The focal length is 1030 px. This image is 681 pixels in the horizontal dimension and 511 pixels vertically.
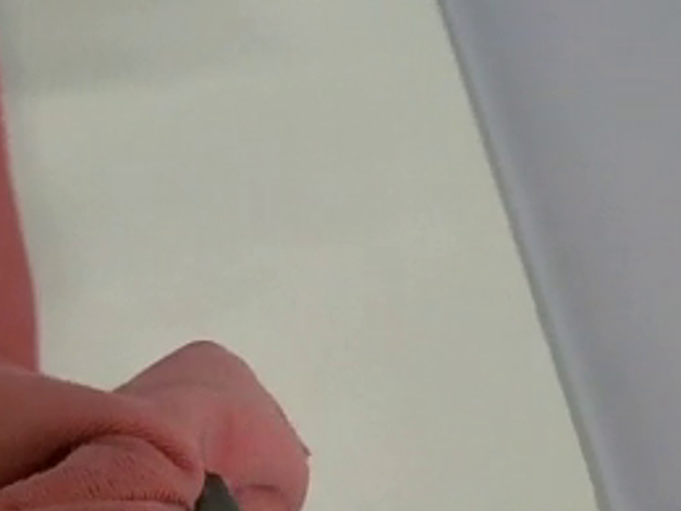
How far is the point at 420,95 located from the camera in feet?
2.265

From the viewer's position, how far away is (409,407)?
61.2cm

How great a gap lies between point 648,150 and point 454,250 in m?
0.131

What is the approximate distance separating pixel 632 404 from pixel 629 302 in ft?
0.234

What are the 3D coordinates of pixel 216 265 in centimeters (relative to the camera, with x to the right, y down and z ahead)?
(-6.6, 0.6, 54.2)

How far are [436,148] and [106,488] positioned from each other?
578 millimetres

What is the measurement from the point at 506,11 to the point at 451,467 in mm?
306

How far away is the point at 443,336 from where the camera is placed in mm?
649

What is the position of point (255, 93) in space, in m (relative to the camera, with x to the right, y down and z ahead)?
(-0.049, -0.091, 0.593)

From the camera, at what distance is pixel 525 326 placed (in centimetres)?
70.6

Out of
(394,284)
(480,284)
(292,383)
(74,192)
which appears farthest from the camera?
(480,284)

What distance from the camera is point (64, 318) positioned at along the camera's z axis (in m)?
0.471

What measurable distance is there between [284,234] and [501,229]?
193 millimetres

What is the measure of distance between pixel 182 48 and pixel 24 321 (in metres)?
0.201

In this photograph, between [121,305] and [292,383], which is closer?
[121,305]

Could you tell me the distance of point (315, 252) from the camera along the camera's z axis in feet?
1.942

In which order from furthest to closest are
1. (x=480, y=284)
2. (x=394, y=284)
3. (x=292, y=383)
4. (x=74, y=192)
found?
(x=480, y=284) → (x=394, y=284) → (x=292, y=383) → (x=74, y=192)

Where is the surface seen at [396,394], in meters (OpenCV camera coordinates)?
(0.032, 0.082, 0.608)

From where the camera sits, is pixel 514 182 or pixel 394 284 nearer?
pixel 394 284

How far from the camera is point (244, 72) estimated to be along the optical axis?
0.591 m

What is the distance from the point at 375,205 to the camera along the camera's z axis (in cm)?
63.6

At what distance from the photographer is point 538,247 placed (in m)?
0.730
